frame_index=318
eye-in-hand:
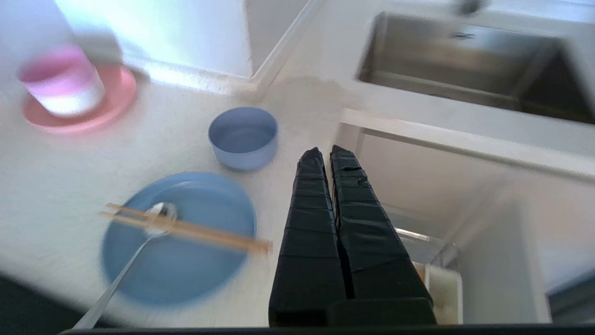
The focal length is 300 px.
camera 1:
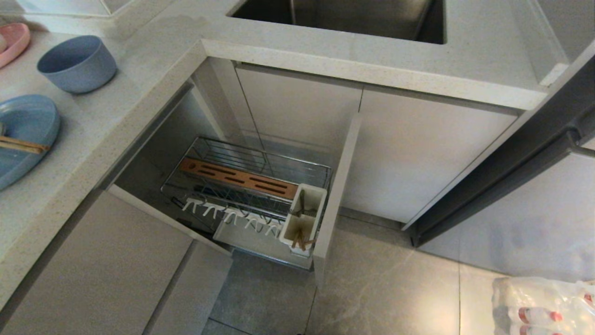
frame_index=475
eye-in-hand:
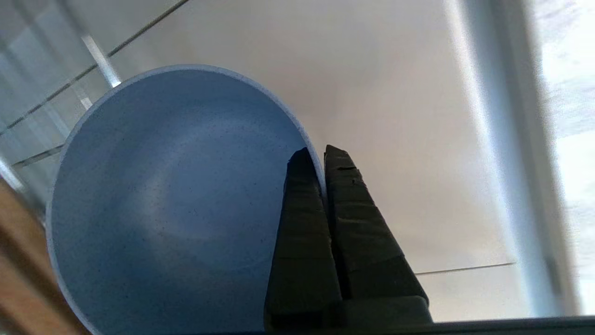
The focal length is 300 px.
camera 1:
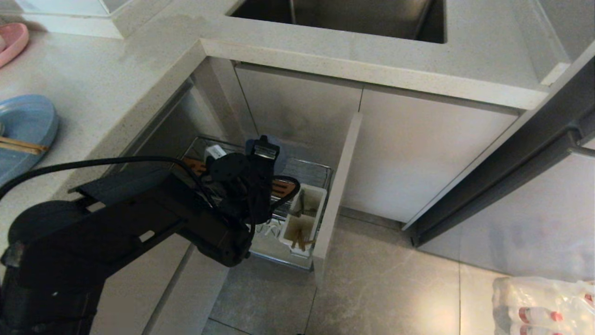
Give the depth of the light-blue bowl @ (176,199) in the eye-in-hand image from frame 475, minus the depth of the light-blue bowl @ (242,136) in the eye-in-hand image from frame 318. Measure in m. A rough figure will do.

-0.35 meters.

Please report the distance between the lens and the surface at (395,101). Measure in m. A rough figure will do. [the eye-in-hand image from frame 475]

0.24 meters.

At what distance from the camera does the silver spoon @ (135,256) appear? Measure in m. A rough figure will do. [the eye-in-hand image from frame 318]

0.39 meters.

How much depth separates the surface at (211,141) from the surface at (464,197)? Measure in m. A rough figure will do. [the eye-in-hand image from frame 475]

0.10 meters.

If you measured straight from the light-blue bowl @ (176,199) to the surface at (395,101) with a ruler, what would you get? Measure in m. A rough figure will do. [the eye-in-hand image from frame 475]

0.18 meters.

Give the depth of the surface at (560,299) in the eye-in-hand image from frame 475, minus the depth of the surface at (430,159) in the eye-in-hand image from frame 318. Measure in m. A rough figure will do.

-0.39 meters.

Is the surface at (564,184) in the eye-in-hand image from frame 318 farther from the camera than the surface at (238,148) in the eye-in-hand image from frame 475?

Yes.

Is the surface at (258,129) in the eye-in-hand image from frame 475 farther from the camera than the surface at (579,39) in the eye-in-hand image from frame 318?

No.

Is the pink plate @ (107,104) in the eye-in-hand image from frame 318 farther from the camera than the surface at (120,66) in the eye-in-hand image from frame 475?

Yes.

